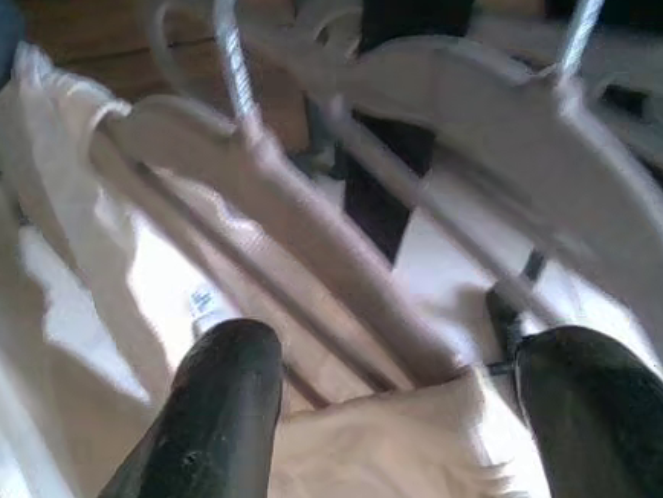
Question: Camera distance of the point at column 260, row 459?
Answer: 0.077 m

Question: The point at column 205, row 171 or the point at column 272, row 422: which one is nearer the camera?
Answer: the point at column 272, row 422

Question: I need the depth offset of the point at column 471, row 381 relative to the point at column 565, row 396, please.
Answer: 0.051 m

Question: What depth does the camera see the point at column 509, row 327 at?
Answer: 0.787 m

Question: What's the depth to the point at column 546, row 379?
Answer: 0.087 m

